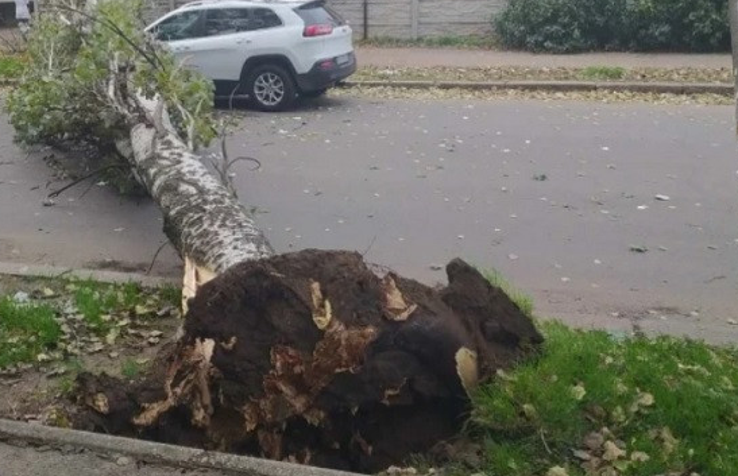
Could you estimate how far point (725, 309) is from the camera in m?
5.96

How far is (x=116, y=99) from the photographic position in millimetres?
9129

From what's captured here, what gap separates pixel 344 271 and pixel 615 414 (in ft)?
4.46

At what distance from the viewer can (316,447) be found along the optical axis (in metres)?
4.06

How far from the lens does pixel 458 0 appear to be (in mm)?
22694

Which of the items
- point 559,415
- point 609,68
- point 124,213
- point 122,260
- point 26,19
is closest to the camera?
point 559,415

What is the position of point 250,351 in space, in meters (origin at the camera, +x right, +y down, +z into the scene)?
(-0.54, 0.51, 4.15)

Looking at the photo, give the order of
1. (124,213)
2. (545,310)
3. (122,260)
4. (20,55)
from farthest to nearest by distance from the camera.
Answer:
(20,55) > (124,213) > (122,260) > (545,310)

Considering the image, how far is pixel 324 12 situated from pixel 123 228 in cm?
743

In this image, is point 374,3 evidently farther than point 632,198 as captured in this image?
Yes

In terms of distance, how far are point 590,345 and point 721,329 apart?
1224 millimetres

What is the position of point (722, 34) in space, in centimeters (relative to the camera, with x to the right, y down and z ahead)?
(713, -411, 1874)

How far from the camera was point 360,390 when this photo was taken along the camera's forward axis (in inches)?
158

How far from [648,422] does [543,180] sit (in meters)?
5.43

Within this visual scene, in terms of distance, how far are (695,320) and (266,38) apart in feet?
31.5

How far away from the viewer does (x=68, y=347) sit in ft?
17.0

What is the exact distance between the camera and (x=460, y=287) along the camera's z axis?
4531mm

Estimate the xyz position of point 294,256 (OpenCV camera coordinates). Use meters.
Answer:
(-0.35, 0.09, 4.34)

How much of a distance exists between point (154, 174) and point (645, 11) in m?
15.0

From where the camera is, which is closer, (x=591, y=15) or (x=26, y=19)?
(x=591, y=15)

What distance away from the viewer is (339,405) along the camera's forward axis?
13.2 feet

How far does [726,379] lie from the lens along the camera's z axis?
14.5 feet

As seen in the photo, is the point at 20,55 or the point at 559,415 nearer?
the point at 559,415
